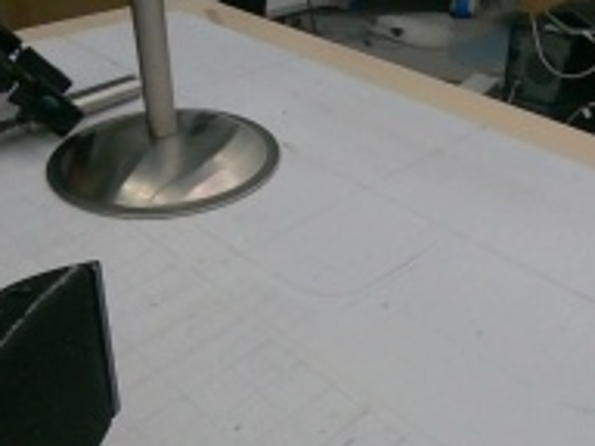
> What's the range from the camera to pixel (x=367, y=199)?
16.0 inches from the camera.
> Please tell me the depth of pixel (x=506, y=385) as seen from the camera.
I'd say 10.8 inches.
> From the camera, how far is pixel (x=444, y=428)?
That's 10.1 inches.
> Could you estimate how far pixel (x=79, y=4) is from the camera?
It's roughly 78.1 inches from the lens.
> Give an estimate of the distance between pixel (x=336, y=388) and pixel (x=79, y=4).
I get 76.5 inches.
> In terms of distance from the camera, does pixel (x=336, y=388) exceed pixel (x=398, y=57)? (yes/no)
No
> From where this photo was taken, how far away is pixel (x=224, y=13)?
30.1 inches.
